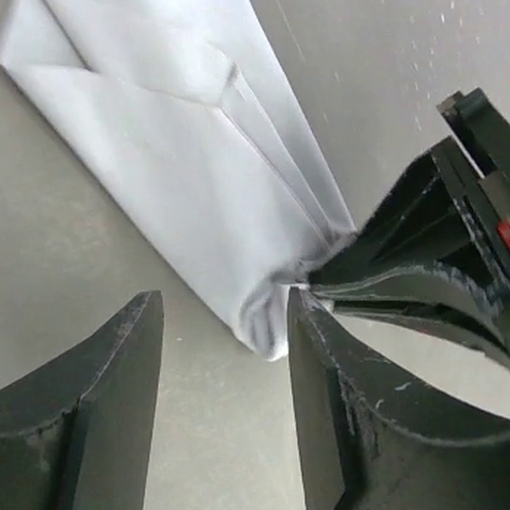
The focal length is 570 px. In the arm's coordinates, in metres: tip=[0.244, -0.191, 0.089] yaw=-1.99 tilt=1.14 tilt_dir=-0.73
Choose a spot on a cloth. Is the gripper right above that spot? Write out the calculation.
Cloth: at (134, 43)
Where the gripper would land: (109, 312)
Offset right in the image: about 0.003 m
Offset up in the image: about 0.105 m
Image right, in the arm's axes = (cos(yaw), sin(yaw)) = (cos(-1.99), sin(-1.99)) = (-0.407, -0.913)
Image up, in the arm's axes = (-sin(yaw), cos(yaw)) = (0.913, -0.407)
Move = offset right * image right + offset up * image up = 0.003 * (-0.407, -0.913) + 0.105 * (0.913, -0.407) = (0.095, -0.045) m
Target = tip + move = (0.244, -0.191) + (0.095, -0.045) = (0.339, -0.236) m
Length of the move = sqrt(0.095^2 + (-0.045)^2) = 0.105 m
Lined up (within 0.02 m)? 0.105 >= 0.02, so no
